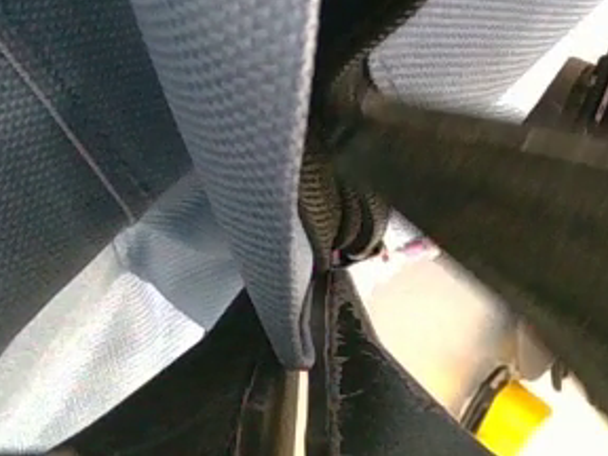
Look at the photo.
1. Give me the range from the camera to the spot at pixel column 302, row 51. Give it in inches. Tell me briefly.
The range from the camera to the spot at pixel column 302, row 51 is 3.2 in.
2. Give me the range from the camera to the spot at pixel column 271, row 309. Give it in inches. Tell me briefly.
The range from the camera to the spot at pixel column 271, row 309 is 4.2 in.
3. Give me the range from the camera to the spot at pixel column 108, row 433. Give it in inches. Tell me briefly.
The range from the camera to the spot at pixel column 108, row 433 is 3.3 in.
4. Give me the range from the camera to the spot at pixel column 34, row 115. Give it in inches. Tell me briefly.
The range from the camera to the spot at pixel column 34, row 115 is 4.5 in.
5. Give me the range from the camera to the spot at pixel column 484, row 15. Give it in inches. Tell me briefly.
The range from the camera to the spot at pixel column 484, row 15 is 5.4 in.
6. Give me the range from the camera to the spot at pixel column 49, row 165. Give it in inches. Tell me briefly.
The range from the camera to the spot at pixel column 49, row 165 is 4.8 in.
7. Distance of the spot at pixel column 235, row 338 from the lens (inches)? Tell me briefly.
The z-distance from the camera to the spot at pixel column 235, row 338 is 4.3 in.
